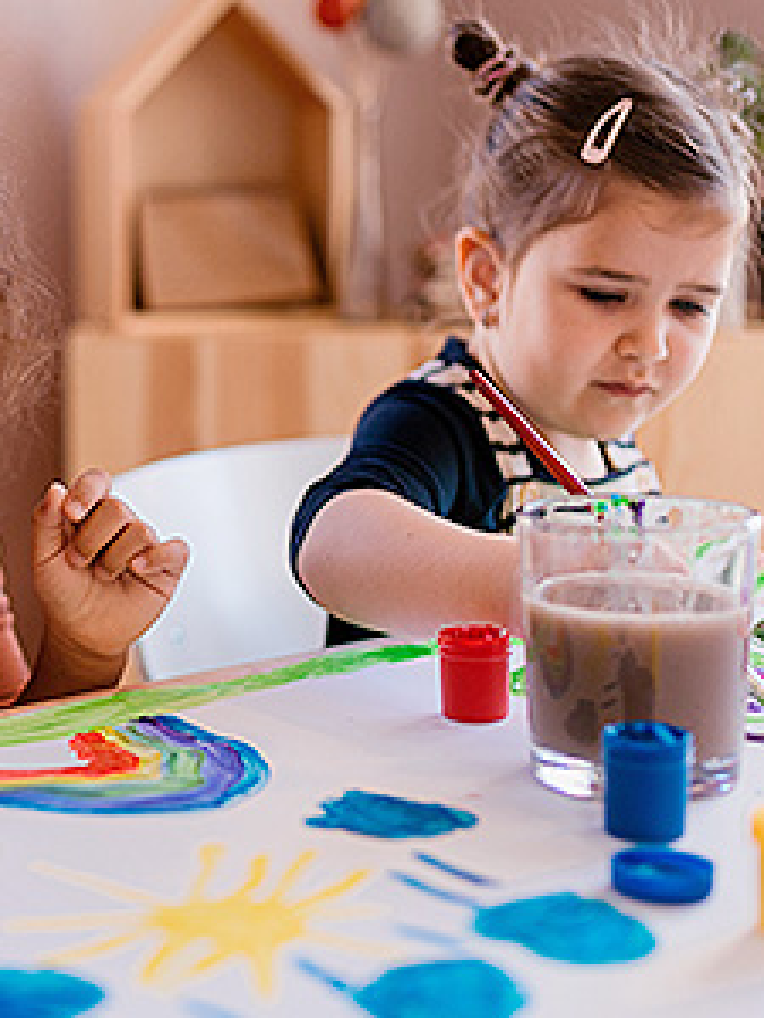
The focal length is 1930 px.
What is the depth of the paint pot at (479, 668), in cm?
91.5
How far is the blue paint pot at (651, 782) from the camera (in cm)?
73.9
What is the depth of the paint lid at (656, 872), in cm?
68.1
